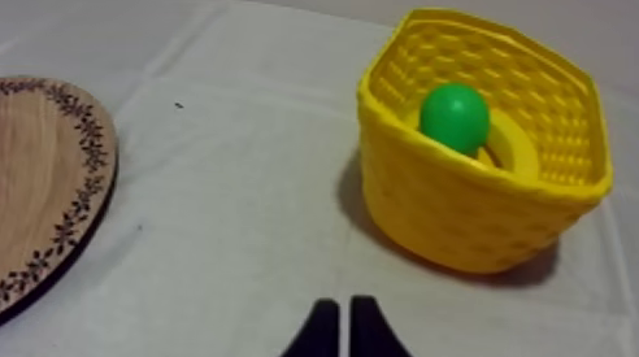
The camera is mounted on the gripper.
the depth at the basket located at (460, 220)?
0.300 m.
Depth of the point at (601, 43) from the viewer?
Roughly 0.579 m from the viewpoint.
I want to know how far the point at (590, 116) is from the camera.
0.366 m or so.
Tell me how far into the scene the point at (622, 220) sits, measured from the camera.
Maybe 0.405 m.
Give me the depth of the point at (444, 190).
0.288 m.
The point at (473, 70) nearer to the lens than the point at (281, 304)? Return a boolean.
false
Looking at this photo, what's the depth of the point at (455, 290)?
Roughly 0.329 m.
